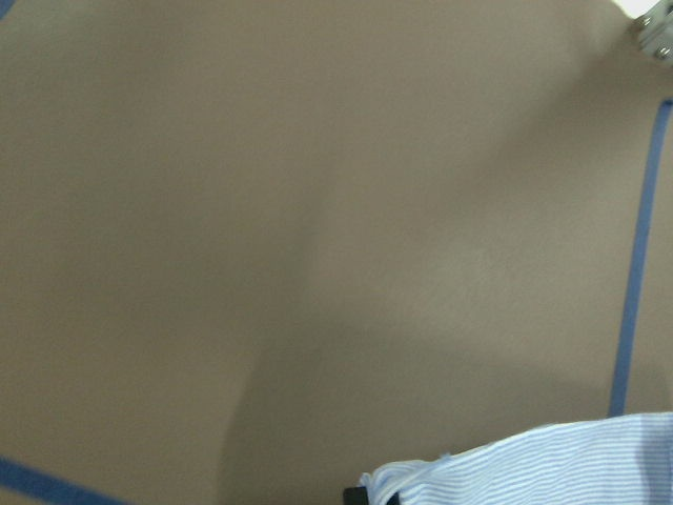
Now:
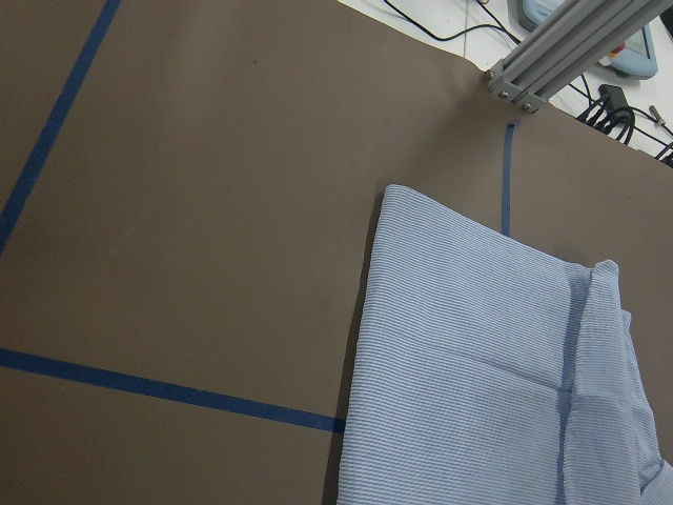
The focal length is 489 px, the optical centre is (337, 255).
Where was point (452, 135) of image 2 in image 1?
[568, 109]
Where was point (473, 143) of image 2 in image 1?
[602, 125]
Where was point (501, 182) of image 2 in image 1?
[640, 189]
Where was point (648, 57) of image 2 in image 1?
out of view
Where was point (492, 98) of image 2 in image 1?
[642, 59]
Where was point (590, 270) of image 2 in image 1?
out of view
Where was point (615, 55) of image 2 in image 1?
out of view
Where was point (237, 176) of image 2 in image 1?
[206, 143]
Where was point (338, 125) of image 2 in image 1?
[382, 80]
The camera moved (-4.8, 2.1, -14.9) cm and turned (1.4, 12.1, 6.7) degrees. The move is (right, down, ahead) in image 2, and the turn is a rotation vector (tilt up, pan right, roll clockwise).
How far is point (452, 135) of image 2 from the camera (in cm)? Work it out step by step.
Same point in image 1: (568, 109)
Lens distortion: small
With the camera's turn undone = (568, 109) rotated by (-1.4, -12.1, -6.7) degrees = (435, 113)
Parallax in y = 113 − 135 = -22 px
Pixels from centre = 113 − 255 = -142 px
Depth = (focal length × move down − pixels from centre × move ahead) ÷ parallax = (489 × 2.1 − (-142) × (-14.9)) ÷ (-22) = (1026.9 − 2115.8) ÷ (-22) = -1088.9 ÷ (-22) = 49.5 cm
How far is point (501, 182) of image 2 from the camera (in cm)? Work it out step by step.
Same point in image 1: (640, 189)
Lens distortion: small
With the camera's turn undone = (640, 189) rotated by (-1.4, -12.1, -6.7) degrees = (504, 181)
Parallax in x = 504 − 501 = 3 px, too small to triangulate
Estimated depth ≈ 50.4 cm
